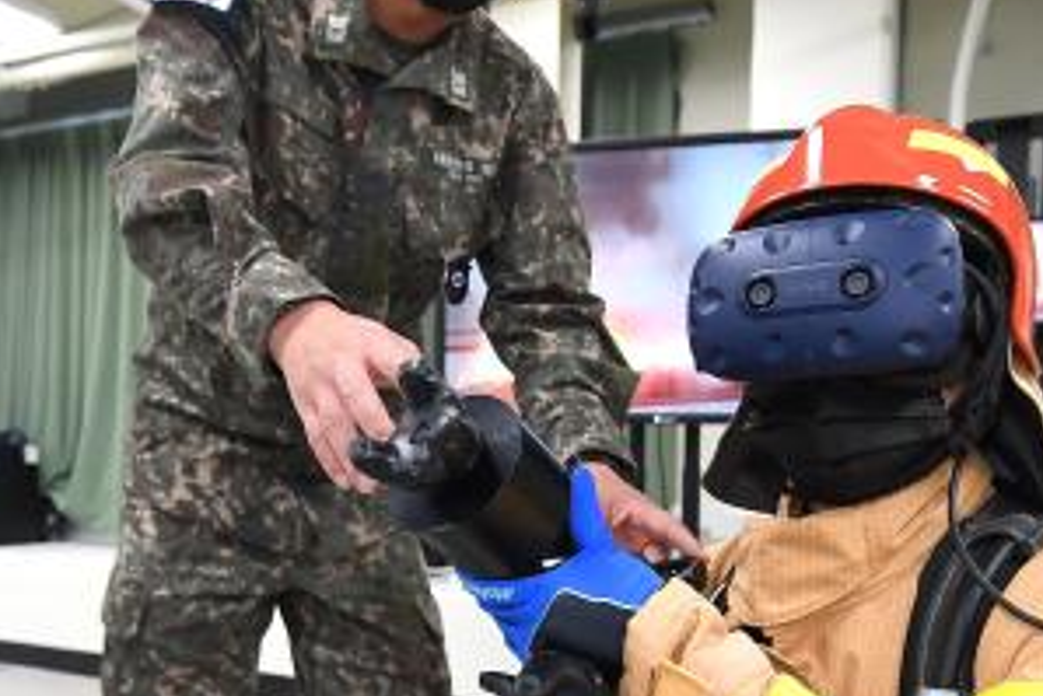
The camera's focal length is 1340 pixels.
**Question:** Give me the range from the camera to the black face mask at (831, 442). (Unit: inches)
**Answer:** 36.5 in

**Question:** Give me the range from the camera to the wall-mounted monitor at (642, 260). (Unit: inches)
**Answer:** 118.7 in

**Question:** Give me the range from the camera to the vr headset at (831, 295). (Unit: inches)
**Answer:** 34.2 in

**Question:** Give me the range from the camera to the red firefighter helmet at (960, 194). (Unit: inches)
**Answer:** 36.3 in

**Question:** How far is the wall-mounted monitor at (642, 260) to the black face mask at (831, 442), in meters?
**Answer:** 2.177 m

